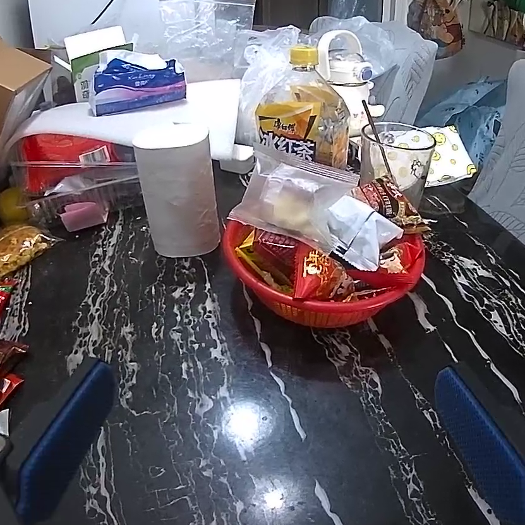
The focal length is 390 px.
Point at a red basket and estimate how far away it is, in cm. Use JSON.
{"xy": [305, 312], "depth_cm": 29.8}
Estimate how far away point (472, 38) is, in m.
1.80
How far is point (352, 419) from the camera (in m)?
0.27
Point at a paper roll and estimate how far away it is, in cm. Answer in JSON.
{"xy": [172, 155], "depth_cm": 33.8}
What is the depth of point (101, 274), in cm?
39.2
